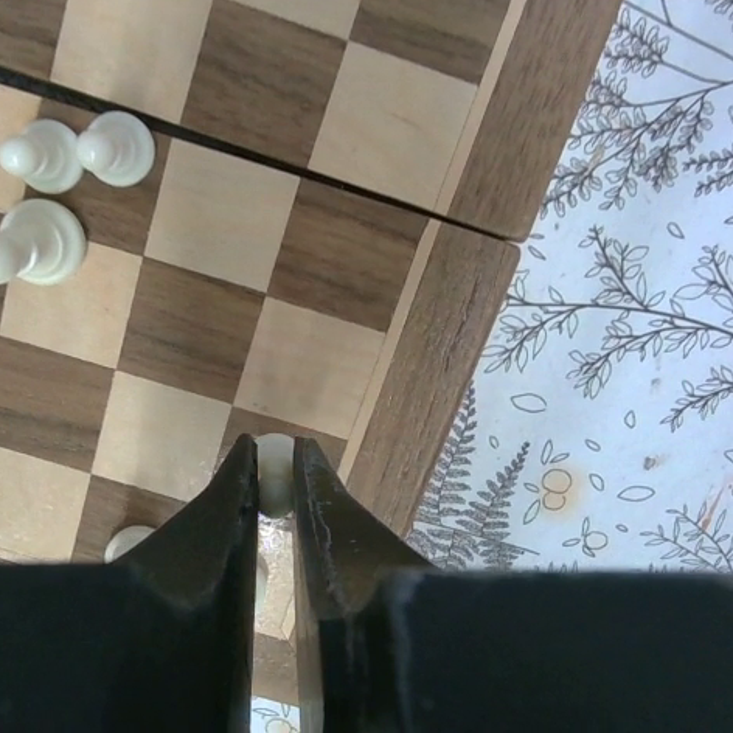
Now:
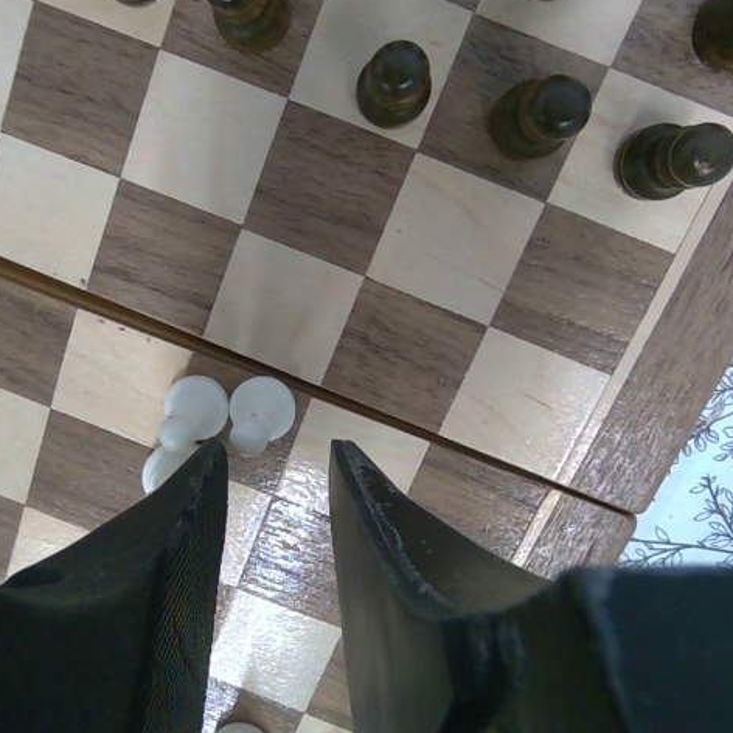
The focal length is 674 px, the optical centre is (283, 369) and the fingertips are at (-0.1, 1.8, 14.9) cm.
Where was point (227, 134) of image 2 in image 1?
out of view
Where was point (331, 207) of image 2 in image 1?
out of view
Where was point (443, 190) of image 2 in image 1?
out of view
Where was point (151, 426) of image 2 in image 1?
[4, 189]
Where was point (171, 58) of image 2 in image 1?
out of view
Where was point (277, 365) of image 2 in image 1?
[132, 105]
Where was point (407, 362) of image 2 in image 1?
[268, 88]
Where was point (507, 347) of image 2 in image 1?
[369, 62]
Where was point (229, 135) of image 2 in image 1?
out of view
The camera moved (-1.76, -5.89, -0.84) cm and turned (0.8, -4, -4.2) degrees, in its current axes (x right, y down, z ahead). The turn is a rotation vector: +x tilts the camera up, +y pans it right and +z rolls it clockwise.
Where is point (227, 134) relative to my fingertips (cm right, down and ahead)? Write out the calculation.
In image 1: out of view, so can't triangulate
Depth by eye ~ 15.1 cm
Right of the camera = (x - centre x) * depth / focal length = (227 - 283) * 15.1 / 674 = -1.3 cm
Down from the camera = (y - centre y) * depth / focal length = (134 - 369) * 15.1 / 674 = -5.3 cm
From the fingertips = (right, down, depth) - fingertips = (-1.3, -5.3, 15.1) - (-0.1, 1.8, 14.9) = (-1.2, -7.1, 0.2) cm
Would closing now pinch that exact spot? no
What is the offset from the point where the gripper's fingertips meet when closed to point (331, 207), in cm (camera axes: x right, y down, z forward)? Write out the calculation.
In image 1: out of view, so can't triangulate
Depth by eye ~ 15.3 cm
Right of the camera = (x - centre x) * depth / focal length = (331 - 283) * 15.3 / 674 = 1.1 cm
Down from the camera = (y - centre y) * depth / focal length = (207 - 369) * 15.3 / 674 = -3.7 cm
From the fingertips = (right, down, depth) - fingertips = (1.1, -3.7, 15.3) - (-0.1, 1.8, 14.9) = (1.2, -5.5, 0.4) cm
Would closing now pinch that exact spot? no
